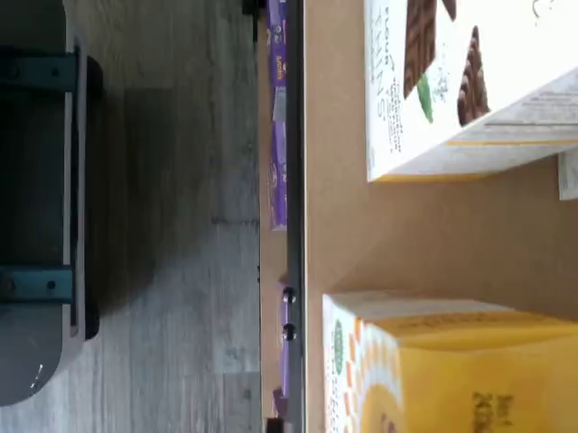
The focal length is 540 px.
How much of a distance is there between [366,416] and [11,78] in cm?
59.4

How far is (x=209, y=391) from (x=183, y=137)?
0.446 meters

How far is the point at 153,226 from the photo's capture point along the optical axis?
0.953m

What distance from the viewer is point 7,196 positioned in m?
0.618

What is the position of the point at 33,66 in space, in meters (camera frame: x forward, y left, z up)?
(0.602, 0.288, 0.176)

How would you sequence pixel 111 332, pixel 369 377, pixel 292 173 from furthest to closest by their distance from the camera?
pixel 111 332, pixel 292 173, pixel 369 377

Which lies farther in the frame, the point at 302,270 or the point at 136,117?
the point at 136,117

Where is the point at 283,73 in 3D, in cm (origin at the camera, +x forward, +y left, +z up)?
(71.0, 1.8, 19.9)

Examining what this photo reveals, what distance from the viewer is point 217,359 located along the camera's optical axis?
37.40 inches

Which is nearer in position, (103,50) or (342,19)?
(342,19)

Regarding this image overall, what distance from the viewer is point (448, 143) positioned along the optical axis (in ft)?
0.536

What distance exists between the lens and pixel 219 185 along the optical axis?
0.970 m

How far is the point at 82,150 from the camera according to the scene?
696 millimetres

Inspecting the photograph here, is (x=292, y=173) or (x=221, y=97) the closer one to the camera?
(x=292, y=173)

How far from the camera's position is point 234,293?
0.961 m

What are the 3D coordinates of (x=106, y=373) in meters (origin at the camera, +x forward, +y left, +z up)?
(0.930, 0.324, -0.249)

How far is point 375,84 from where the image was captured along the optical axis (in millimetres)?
233

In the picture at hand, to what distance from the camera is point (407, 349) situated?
12.1 cm

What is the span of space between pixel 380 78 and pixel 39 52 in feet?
1.650

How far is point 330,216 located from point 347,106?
0.174ft

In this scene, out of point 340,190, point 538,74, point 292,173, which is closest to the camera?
point 538,74

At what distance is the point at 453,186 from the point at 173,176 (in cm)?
76.3

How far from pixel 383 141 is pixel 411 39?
5.1cm
